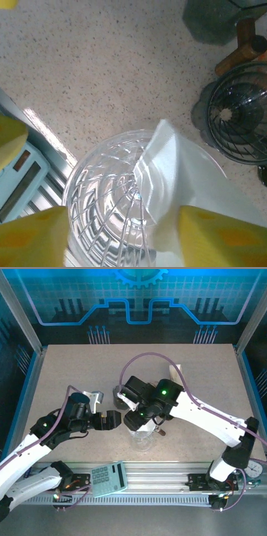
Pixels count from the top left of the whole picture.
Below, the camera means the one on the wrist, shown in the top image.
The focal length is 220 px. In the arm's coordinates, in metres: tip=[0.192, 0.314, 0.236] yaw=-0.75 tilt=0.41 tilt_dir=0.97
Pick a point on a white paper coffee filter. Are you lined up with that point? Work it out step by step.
White paper coffee filter: pixel (186, 178)
Going straight down, the gripper lands at: (132, 151)
Offset right in the image ~ 0.034 m
Offset up in the image ~ 0.009 m (measured parallel to the ground, though from here the point appears below the landing spot)
Image right, in the arm's axes = (cos(yaw), sin(yaw)) = (cos(-0.75), sin(-0.75)) = (0.732, -0.682)
Image up, in the arm's axes = (-sin(yaw), cos(yaw)) = (0.682, 0.732)
Move = offset right * image right + offset up * image up = 0.034 * (0.732, -0.682) + 0.009 * (0.682, 0.732) = (0.031, -0.017) m
Goal = tip + move = (0.192, 0.314) + (0.031, -0.017) = (0.223, 0.297) m
Length of the move = sqrt(0.031**2 + (-0.017)**2) = 0.035 m
Lined up (within 0.02 m)? 0.035 >= 0.02, so no
